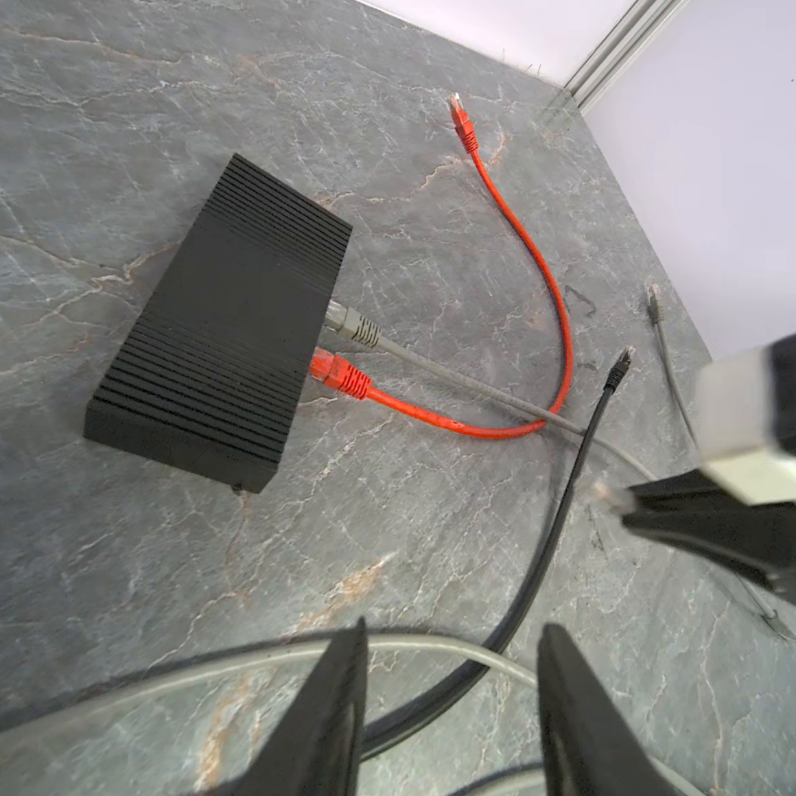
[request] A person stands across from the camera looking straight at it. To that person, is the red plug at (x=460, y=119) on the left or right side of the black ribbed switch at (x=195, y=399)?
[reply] left
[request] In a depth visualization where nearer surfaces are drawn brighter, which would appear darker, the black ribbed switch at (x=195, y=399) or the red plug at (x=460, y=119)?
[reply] the red plug
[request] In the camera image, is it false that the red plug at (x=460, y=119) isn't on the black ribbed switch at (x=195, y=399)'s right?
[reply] yes
